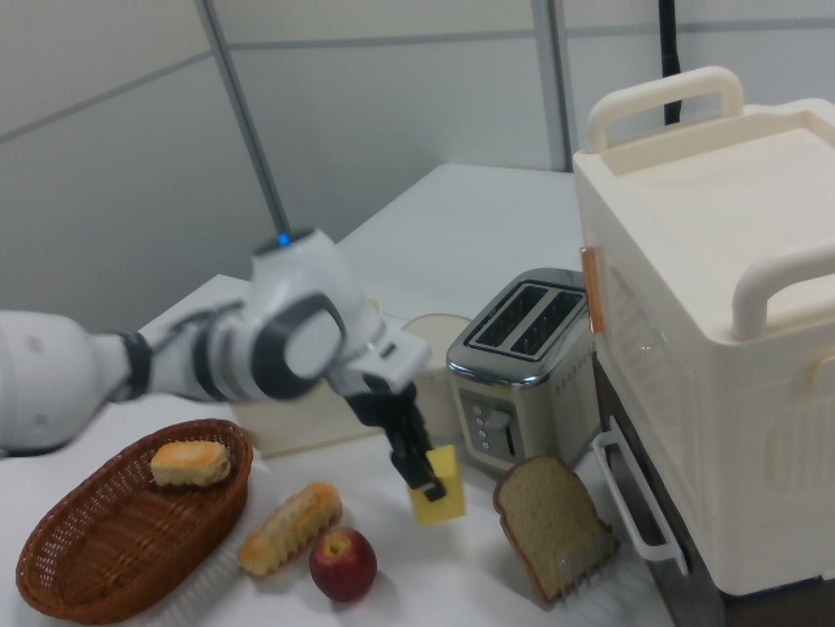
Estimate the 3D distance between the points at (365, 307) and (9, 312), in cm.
34.7
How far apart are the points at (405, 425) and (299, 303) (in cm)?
20.7
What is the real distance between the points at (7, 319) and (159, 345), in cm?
20.9
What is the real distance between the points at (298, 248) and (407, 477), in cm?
28.2
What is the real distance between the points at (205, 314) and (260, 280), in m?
0.090
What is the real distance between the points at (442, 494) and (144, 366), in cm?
36.6
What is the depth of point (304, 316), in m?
0.737
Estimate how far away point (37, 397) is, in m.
0.546
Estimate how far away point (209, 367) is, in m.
0.754
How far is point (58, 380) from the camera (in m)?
0.558
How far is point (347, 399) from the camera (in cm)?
85.8
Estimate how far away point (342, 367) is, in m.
0.813
